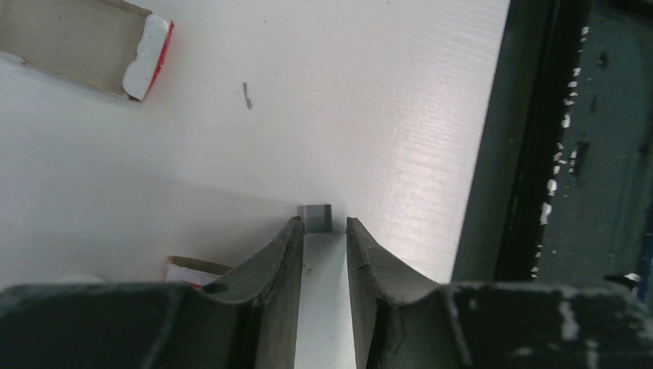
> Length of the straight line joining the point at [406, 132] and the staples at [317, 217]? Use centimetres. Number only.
5.9
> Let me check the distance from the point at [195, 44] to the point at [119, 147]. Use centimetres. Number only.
5.6
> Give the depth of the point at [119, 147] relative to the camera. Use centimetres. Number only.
14.4
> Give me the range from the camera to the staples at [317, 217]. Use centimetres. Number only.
15.5
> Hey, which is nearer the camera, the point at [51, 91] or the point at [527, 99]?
point at [51, 91]
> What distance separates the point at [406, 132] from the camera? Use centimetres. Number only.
16.0
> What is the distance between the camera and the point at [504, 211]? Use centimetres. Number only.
16.7
